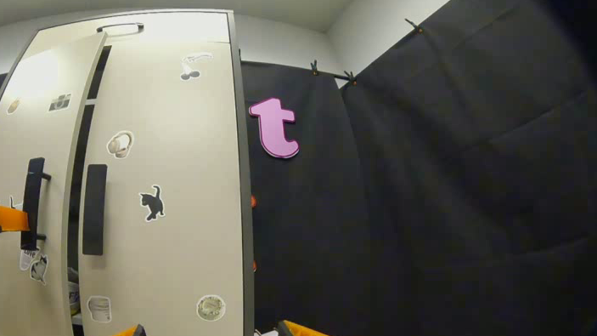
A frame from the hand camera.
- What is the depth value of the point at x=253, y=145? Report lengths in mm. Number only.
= 989
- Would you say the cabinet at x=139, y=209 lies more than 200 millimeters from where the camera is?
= yes
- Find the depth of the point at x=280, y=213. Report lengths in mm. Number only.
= 923
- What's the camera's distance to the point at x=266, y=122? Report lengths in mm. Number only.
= 1039
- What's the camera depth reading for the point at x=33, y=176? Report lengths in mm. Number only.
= 242
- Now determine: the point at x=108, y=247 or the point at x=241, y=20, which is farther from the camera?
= point at x=241, y=20
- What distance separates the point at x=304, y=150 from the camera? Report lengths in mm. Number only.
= 1052
